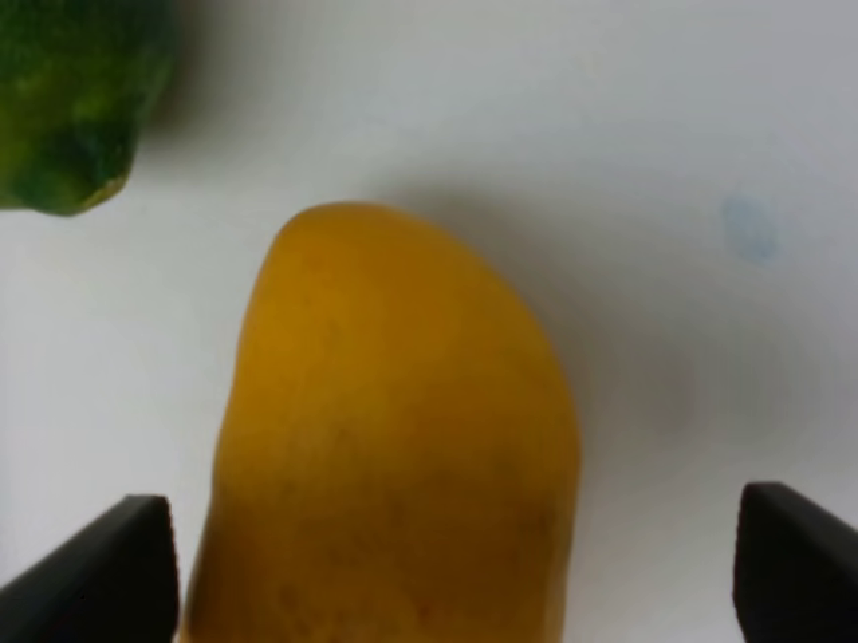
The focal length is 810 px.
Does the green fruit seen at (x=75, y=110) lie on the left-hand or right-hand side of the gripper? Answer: To line up with the green fruit seen at (x=75, y=110), the gripper must shift left.
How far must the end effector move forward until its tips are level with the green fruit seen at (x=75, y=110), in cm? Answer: For the fingertips to be even with the green fruit seen at (x=75, y=110), the arm must advance 2.6cm.
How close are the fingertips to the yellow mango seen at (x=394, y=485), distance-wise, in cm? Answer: Distance from the claw tips to the yellow mango seen at (x=394, y=485) is estimated at 1.4cm.
